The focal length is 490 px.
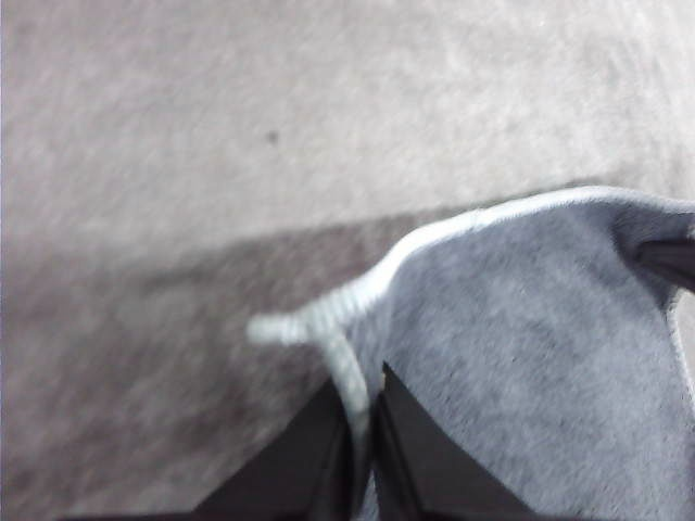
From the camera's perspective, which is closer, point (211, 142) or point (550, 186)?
point (211, 142)

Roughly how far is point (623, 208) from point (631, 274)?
0.031 meters

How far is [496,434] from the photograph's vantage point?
6.46 inches

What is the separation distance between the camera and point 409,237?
15.6 centimetres

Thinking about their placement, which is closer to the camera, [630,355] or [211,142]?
[211,142]

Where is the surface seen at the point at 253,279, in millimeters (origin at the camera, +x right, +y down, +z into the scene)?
(-27, 5, 121)

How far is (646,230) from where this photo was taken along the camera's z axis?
23.9 centimetres

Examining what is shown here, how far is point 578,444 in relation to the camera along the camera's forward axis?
0.190 meters

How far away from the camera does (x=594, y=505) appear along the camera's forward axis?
189mm

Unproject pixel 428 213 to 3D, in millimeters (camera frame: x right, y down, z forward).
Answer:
(22, -15, 164)

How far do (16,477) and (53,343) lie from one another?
0.024m

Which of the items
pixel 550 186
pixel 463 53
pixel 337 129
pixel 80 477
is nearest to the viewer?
pixel 80 477

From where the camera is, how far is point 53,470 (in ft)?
0.299

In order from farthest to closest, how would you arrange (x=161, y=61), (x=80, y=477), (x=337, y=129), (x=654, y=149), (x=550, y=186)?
(x=654, y=149), (x=550, y=186), (x=337, y=129), (x=161, y=61), (x=80, y=477)

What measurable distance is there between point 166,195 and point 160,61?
0.033 metres

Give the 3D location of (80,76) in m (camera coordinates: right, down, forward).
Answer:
(-0.060, -0.039, 0.106)

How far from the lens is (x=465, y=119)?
7.26 inches

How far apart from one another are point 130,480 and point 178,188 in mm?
62

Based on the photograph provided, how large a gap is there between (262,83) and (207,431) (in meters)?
0.089

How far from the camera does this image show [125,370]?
101 mm

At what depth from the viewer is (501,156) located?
194 mm

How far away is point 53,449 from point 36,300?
0.028 metres

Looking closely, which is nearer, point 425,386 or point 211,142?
point 211,142
